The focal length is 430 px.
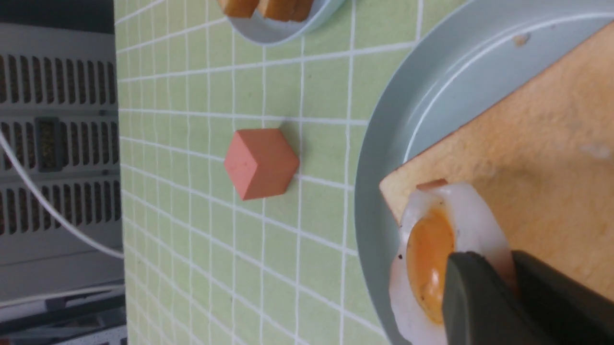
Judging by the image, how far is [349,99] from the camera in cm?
27.1

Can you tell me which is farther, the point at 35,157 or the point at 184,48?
the point at 35,157

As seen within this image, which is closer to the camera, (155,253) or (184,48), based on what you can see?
(184,48)

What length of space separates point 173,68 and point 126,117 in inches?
7.99

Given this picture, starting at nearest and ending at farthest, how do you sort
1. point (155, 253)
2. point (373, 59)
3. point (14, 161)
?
point (373, 59)
point (155, 253)
point (14, 161)

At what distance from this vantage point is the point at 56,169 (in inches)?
33.58

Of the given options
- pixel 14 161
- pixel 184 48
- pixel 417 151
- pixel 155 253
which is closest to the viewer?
pixel 417 151

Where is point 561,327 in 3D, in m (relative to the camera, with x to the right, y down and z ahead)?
(0.046, 0.028, 0.082)

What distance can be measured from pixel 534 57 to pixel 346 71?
0.384 feet

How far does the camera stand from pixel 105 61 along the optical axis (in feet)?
2.978

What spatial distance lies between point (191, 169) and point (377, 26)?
29.7 cm

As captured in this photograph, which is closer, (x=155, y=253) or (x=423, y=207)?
(x=423, y=207)

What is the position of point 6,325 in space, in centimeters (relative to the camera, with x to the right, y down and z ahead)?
(-58.7, 27.6, 82.4)

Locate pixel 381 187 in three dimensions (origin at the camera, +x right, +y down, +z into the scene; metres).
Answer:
(0.033, 0.004, 0.222)

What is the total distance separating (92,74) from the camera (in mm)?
892

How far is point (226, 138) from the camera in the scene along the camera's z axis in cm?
40.6

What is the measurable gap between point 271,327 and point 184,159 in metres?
0.222

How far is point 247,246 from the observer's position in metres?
0.391

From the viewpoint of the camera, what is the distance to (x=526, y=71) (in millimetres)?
183

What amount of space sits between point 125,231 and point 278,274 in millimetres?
447

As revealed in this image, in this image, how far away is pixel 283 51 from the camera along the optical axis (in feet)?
1.058

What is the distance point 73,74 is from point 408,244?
0.900m

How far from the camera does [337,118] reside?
0.282 metres
